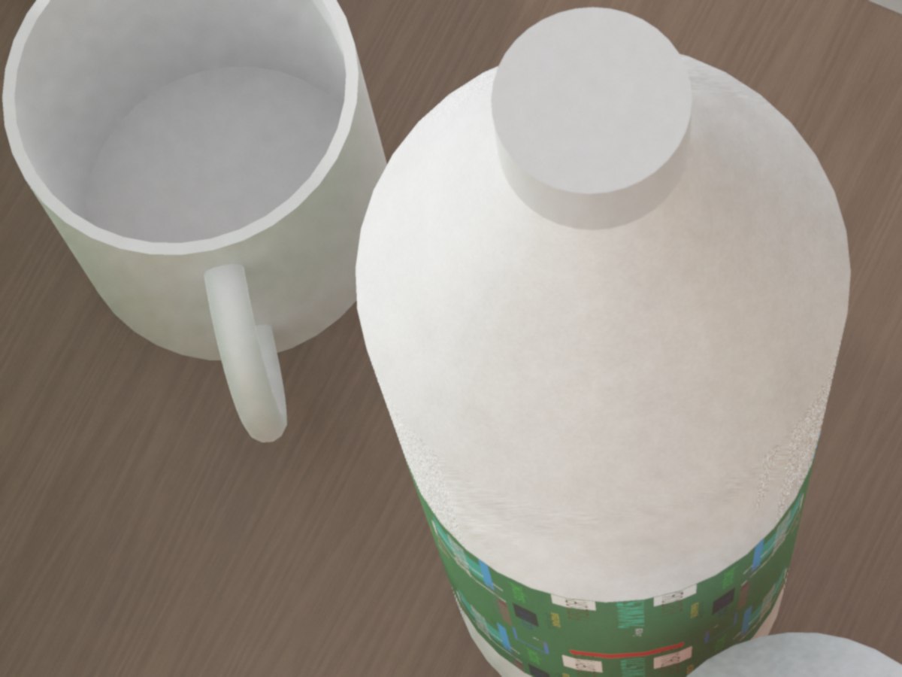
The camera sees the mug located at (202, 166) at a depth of 72.1 cm.
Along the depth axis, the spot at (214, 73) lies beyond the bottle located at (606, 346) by 30.8 cm.
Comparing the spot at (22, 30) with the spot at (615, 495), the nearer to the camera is the spot at (615, 495).
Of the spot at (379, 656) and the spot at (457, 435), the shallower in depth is the spot at (457, 435).
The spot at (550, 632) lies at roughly 56.5 cm from the camera.
